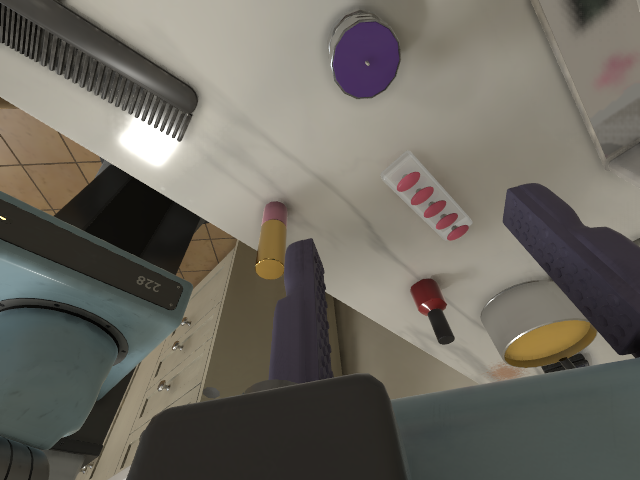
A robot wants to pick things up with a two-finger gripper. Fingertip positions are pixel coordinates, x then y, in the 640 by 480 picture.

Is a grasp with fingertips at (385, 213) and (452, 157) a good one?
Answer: Yes

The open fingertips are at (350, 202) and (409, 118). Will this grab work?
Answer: No

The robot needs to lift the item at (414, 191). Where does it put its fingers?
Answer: [[403, 217], [454, 178]]

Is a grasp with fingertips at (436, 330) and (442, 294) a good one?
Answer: Yes

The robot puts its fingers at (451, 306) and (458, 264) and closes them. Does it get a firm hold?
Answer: No

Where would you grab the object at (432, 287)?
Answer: [[415, 319], [455, 307]]

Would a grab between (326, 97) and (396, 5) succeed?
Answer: Yes

